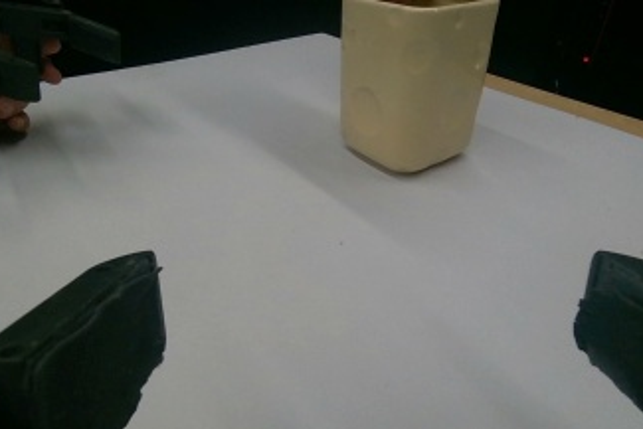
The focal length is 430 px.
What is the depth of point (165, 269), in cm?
23.1
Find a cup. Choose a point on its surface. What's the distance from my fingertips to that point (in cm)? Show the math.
Where the fingertips would meet: at (367, 262), depth: about 11.2 cm
Cup: at (414, 80), depth: about 26.4 cm
Forward = object depth - fingertip depth = 26.4 - 11.2 = 15.2 cm
Right of the fingertips: about 4.1 cm
Down from the fingertips: about -10.3 cm
Total distance = sqrt(forward^2 + right^2 + down^2) = sqrt(15.2^2 + 4.1^2 + (-10.3)^2) = 18.8 cm
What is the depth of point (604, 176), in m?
0.314
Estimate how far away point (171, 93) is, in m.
0.436
